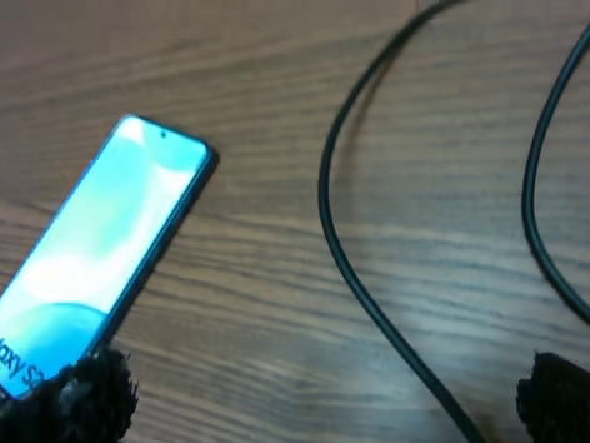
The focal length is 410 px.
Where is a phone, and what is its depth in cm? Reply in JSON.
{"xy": [59, 308], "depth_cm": 20.9}
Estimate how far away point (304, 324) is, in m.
0.183
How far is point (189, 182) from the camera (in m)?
0.216
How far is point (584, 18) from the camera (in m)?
0.203
